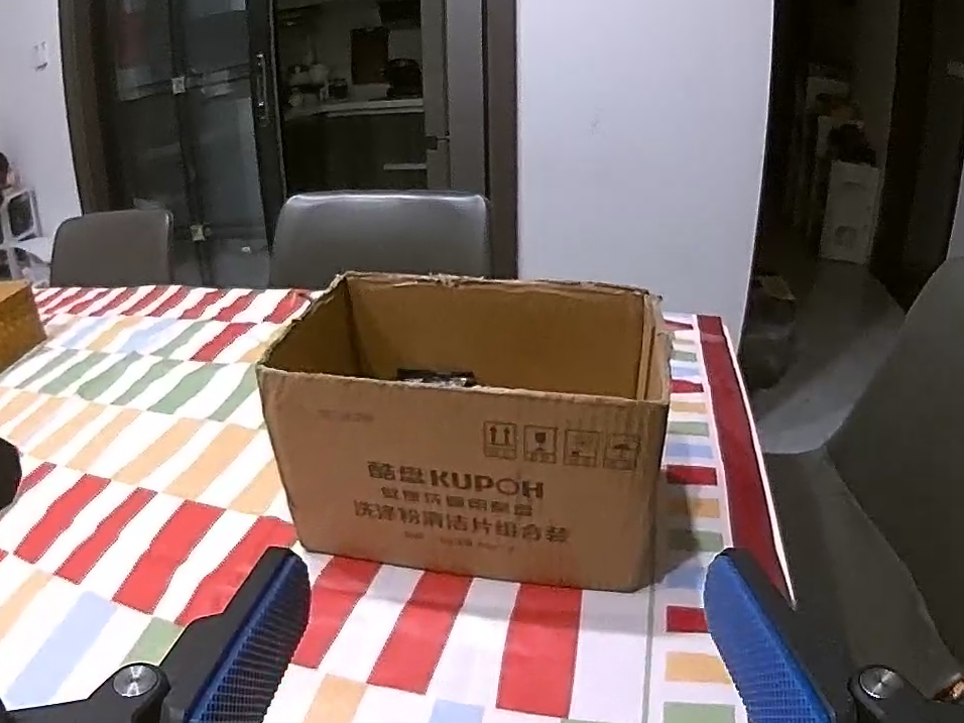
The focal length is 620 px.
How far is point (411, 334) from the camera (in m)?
0.470
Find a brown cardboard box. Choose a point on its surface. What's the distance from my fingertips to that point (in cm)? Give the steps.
Where the fingertips would meet: at (512, 553), depth ≈ 12.9 cm
Brown cardboard box: at (528, 472), depth ≈ 33.6 cm
Ahead = object depth - fingertip depth = 33.6 - 12.9 = 20.7 cm
Right of the fingertips ≈ 1.1 cm
Down from the fingertips ≈ 1.2 cm
Distance = √(ahead² + right² + down²) = √(20.7² + 1.1² + 1.2²) = 20.8 cm
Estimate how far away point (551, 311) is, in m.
0.442
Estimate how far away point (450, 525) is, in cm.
37.0
